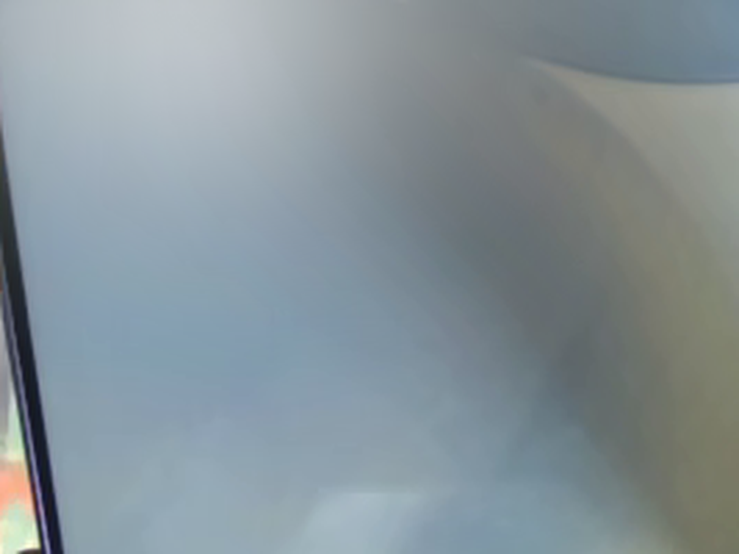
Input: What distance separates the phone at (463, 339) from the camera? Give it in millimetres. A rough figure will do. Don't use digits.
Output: seventy-seven millimetres
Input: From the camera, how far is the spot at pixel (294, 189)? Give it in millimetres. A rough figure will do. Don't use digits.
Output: seventy-two millimetres
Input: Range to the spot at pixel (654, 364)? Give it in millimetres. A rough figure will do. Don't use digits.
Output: seventy-seven millimetres
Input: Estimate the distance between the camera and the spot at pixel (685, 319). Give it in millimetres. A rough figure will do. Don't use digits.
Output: seventy-five millimetres
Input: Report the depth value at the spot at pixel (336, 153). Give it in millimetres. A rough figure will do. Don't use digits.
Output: seventy-one millimetres
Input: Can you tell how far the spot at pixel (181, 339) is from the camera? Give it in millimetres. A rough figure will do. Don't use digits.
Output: seventy-eight millimetres
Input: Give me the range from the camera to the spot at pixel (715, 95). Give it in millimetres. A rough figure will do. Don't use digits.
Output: sixty-eight millimetres
